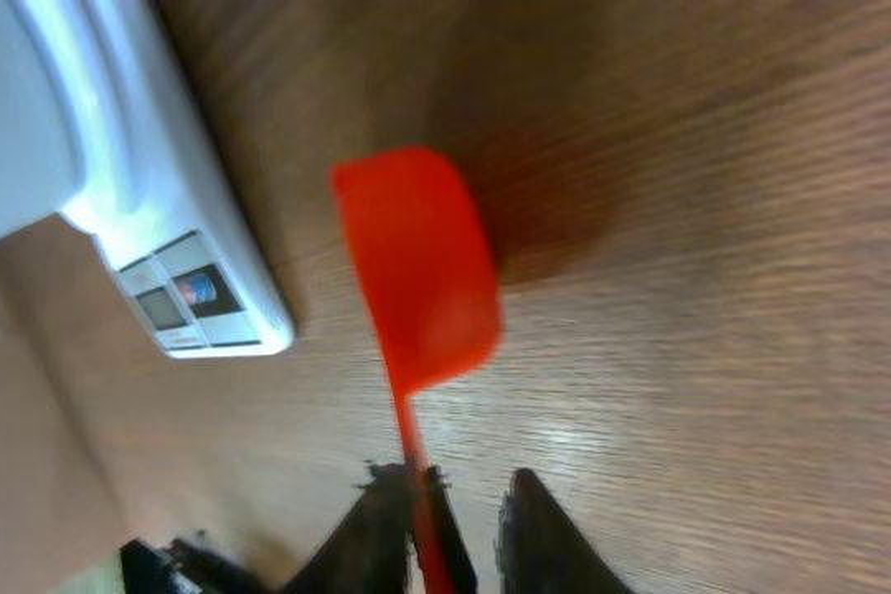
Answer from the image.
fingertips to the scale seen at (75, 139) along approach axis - 6.0 inches
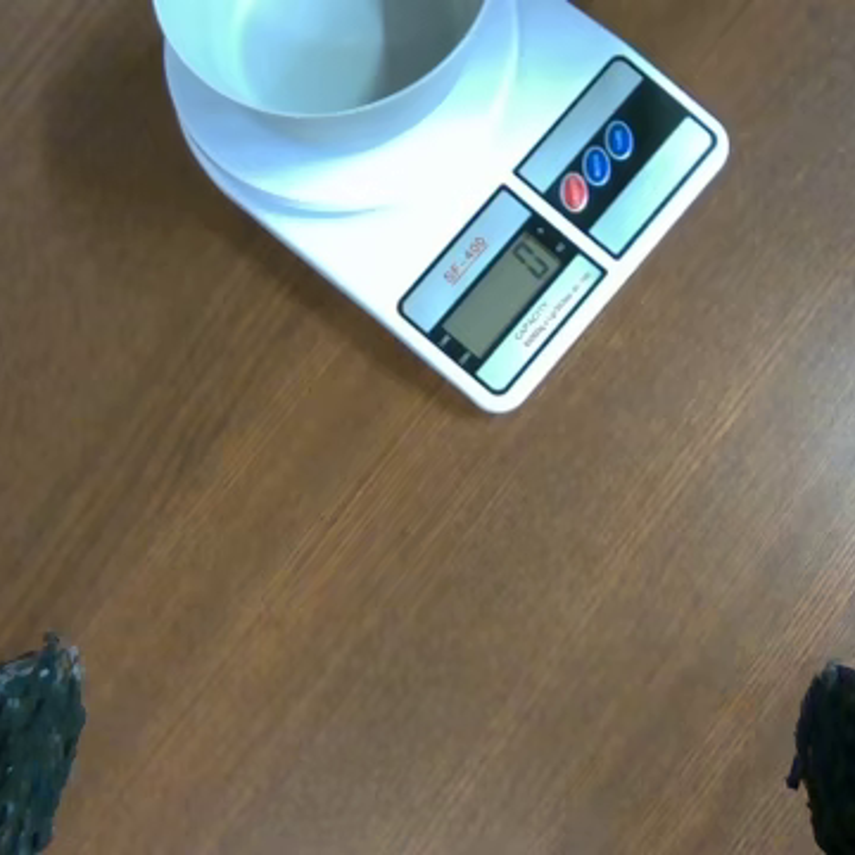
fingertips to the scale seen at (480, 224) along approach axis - 9.6 inches
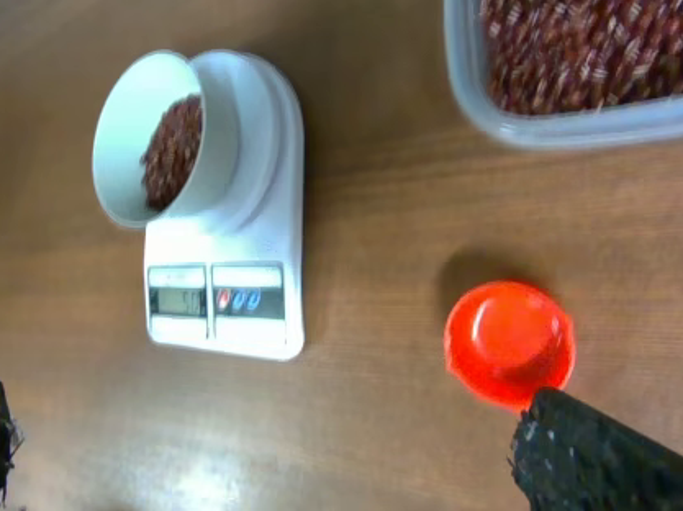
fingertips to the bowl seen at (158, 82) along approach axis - 12.8 inches
